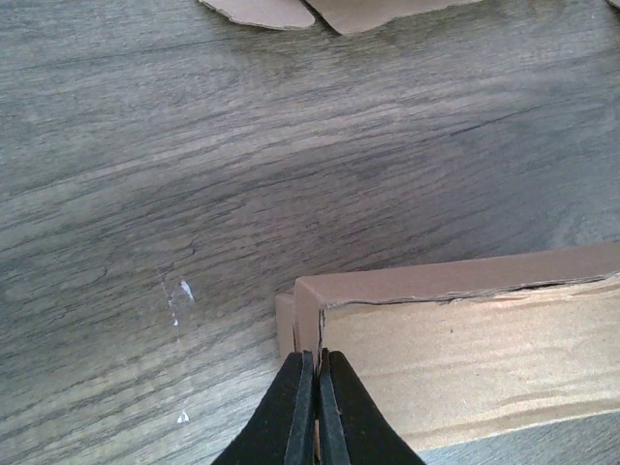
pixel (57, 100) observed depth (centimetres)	20.7
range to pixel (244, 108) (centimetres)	22.5
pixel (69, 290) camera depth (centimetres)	19.0
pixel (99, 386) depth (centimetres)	18.5
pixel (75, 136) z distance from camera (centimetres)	20.5
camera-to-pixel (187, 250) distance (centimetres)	20.4
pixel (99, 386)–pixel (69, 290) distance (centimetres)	5.0
